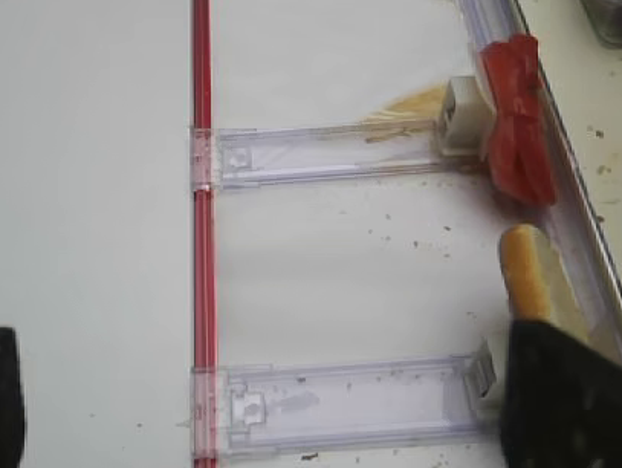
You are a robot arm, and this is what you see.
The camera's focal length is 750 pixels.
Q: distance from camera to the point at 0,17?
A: 0.450 m.
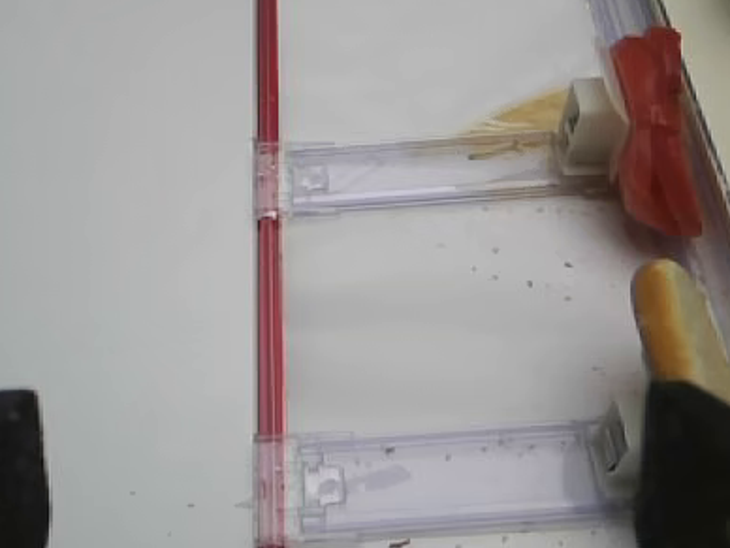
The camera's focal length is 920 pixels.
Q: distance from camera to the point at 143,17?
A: 0.446 m.
